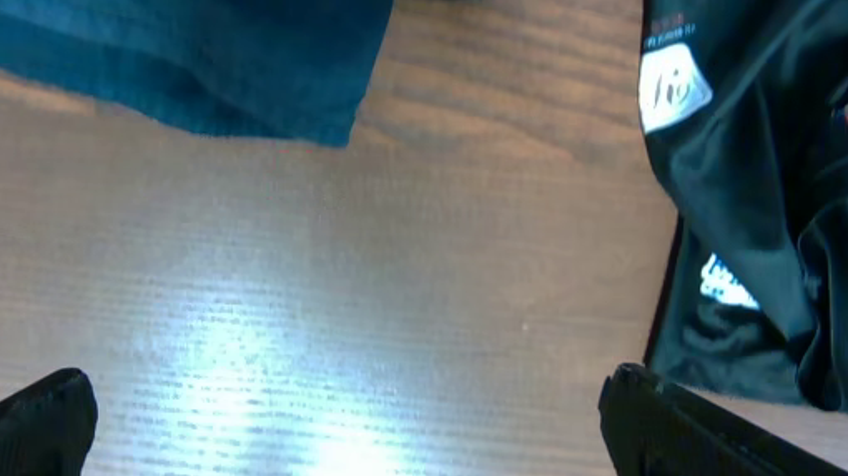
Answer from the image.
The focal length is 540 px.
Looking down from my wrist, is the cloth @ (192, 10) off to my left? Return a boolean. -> true
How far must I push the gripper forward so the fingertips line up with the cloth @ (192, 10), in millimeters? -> 146 mm
